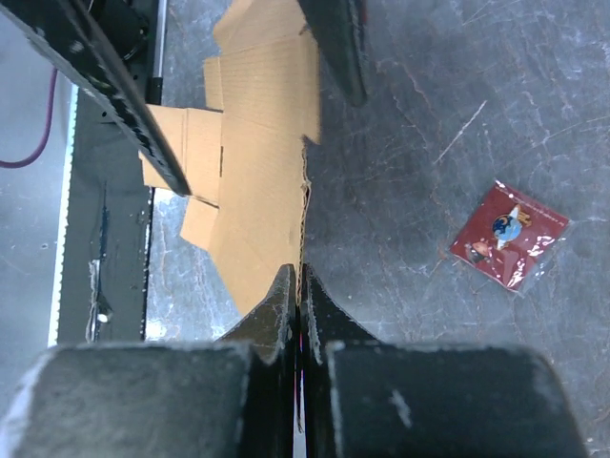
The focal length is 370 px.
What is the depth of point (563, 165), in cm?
29.7
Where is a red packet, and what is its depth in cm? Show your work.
Location: (502, 240)
Opposite edges: (485, 273), (533, 199)
Size in pixels = √((533 − 485)² + (273 − 199)²) = 88 px
Physical size ≈ 6.8 cm
Distance = focal length × physical size / size in pixels = 370 × 6.8 / 88 = 28.6 cm
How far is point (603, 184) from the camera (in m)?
0.29
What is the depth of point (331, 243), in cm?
34.6
